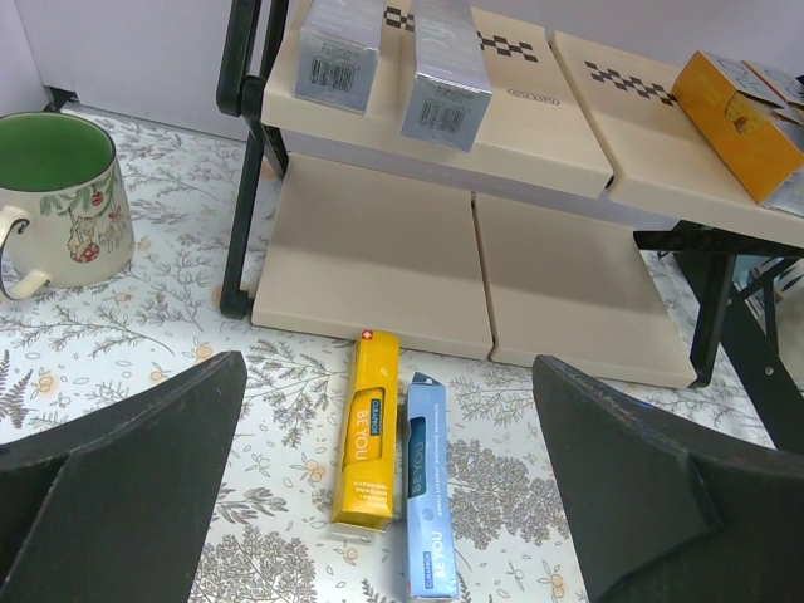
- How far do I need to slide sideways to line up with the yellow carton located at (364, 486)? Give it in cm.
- Should be 2 centimetres to the left.
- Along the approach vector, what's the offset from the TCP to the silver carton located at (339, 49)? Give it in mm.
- 188 millimetres in the pointing direction.
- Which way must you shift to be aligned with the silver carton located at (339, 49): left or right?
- Easy: left.
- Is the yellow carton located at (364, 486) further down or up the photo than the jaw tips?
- In the photo, the yellow carton located at (364, 486) appears further down.
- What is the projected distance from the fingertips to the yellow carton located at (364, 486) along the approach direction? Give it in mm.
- The yellow carton located at (364, 486): 45 millimetres.
